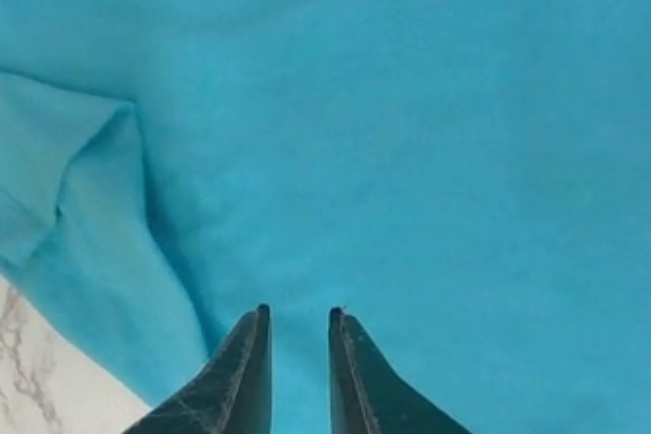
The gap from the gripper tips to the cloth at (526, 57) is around 0.134 metres.
